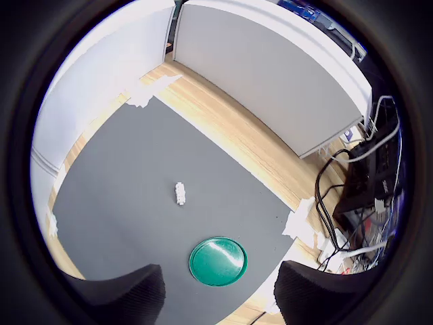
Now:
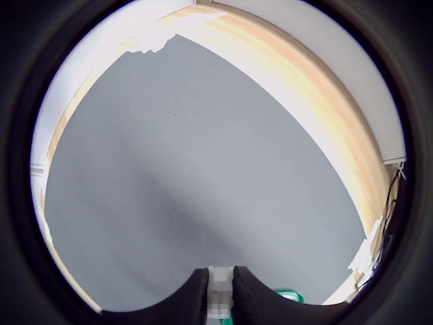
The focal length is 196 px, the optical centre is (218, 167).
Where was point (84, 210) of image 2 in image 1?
[104, 194]
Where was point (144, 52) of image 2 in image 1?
[136, 106]
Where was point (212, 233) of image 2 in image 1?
[175, 197]
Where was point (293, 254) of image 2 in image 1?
[220, 211]
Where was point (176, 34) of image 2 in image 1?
[153, 96]
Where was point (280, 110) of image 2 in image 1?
[204, 140]
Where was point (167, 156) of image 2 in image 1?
[153, 163]
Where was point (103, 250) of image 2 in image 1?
[114, 218]
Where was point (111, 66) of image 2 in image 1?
[116, 112]
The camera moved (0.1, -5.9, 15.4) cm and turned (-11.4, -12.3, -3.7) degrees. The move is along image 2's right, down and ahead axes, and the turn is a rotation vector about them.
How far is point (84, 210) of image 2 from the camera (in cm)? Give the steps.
In image 1: (104, 194)
Lens distortion: too large to triangulate
Estimated depth ≈ 12.3 cm
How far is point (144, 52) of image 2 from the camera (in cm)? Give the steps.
In image 1: (136, 106)
Lens distortion: too large to triangulate
Estimated depth ≈ 13.4 cm
